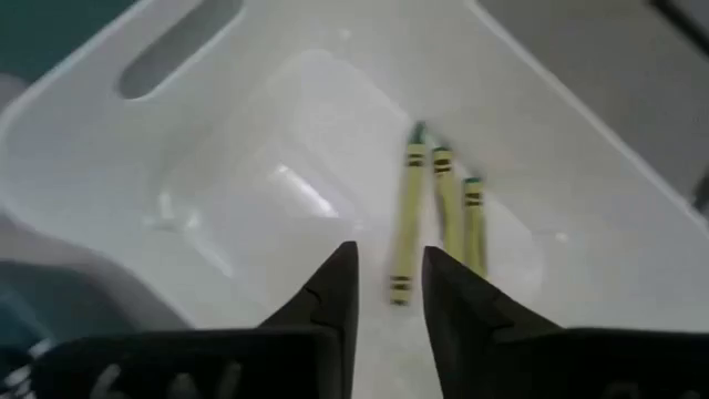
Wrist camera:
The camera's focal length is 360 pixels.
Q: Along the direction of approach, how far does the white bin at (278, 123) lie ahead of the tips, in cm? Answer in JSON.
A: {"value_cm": 9.1}
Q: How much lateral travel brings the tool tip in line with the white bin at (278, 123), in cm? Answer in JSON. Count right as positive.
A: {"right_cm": -5.2}
